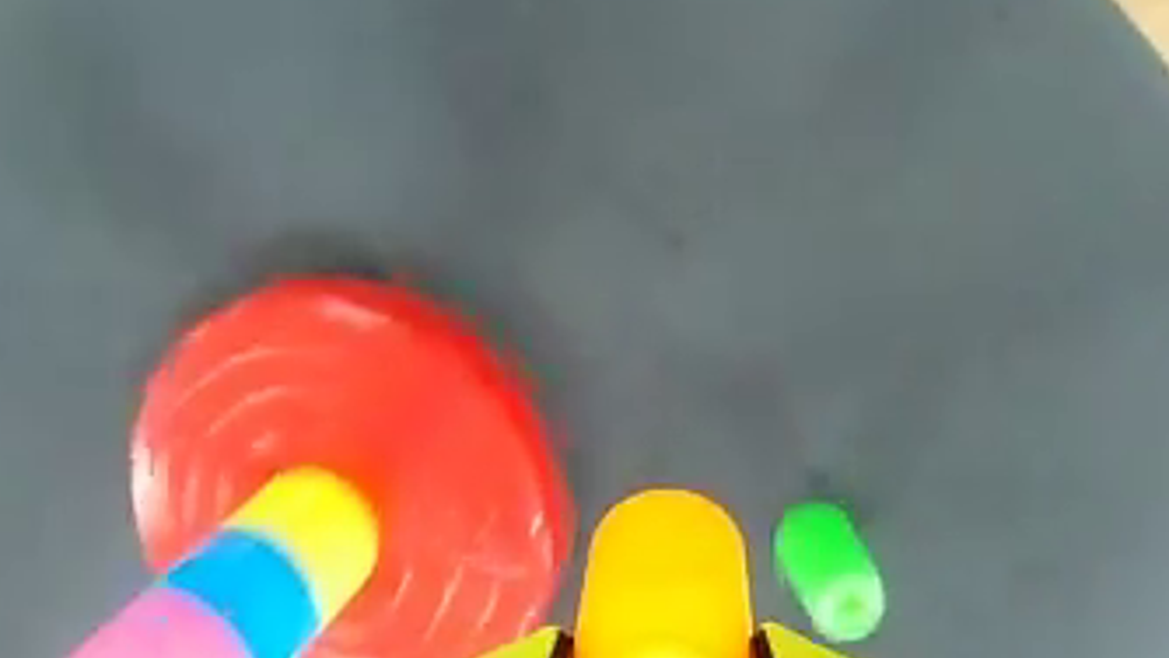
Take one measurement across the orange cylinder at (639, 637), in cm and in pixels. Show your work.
Physical size ≈ 2.6 cm
Edges: (575, 637), (750, 637)
Size in pixels = 750 − 575 = 175 px
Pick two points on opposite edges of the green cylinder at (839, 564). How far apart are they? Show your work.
Physical size ≈ 2.6 cm
Edges: (796, 594), (866, 547)
Size in pixels = √((866 − 796)² + (594 − 547)²) = 84 px
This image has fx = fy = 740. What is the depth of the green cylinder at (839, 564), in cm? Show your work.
Depth = focal length × physical size / size in pixels = 740 × 2.6 / 84 = 22.9 cm
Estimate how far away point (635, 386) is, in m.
0.245
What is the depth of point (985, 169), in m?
0.233
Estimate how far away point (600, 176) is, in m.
0.230
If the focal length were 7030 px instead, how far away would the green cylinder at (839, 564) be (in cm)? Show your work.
Depth = focal length × physical size / size in pixels = 7030 × 2.6 / 84 = 217.6 cm
